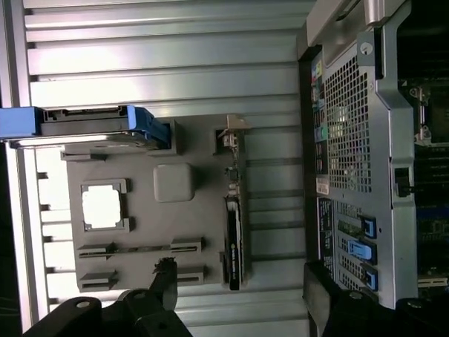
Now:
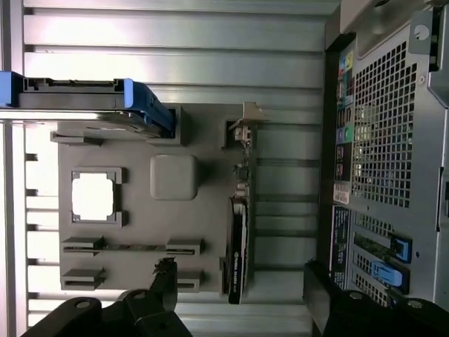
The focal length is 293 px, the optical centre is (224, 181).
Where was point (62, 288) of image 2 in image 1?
[80, 291]
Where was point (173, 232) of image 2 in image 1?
[176, 233]
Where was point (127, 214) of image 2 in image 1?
[133, 220]
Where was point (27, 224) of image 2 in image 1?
[43, 236]
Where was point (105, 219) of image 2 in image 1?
[114, 226]
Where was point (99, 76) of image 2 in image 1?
[98, 98]
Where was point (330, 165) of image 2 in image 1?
[311, 162]
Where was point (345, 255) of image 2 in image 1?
[332, 241]
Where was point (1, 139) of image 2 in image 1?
[14, 161]
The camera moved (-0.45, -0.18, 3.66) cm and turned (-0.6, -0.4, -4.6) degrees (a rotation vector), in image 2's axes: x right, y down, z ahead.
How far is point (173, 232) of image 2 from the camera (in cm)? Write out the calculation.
Match in image 1: (176, 233)
Lens distortion: small
Corrected for the turn = (176, 233) rotated by (0.6, 0.4, 4.6) degrees = (174, 226)
Disparity in y = 226 - 232 = -6 px, too small to triangulate
Depth: about 32.5 cm
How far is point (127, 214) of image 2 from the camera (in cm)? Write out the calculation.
Match in image 1: (133, 220)
Lens distortion: small
Corrected for the turn = (133, 220) rotated by (0.6, 0.4, 4.6) degrees = (133, 209)
Disparity in x = 133 - 127 = 6 px, too small to triangulate
Depth: about 32.3 cm
